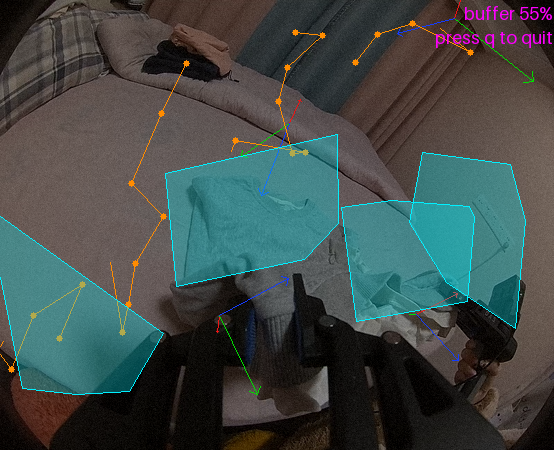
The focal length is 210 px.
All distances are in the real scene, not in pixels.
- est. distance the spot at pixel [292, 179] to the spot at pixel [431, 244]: 112.7 cm.
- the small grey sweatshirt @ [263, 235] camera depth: 27.8 cm.
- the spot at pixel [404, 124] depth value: 130.2 cm.
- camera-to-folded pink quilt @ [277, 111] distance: 63.8 cm.
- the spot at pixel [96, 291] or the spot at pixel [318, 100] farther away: The spot at pixel [318, 100].
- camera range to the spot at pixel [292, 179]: 50.9 cm.
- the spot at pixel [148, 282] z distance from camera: 19.3 cm.
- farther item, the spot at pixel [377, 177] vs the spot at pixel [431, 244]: The spot at pixel [431, 244].
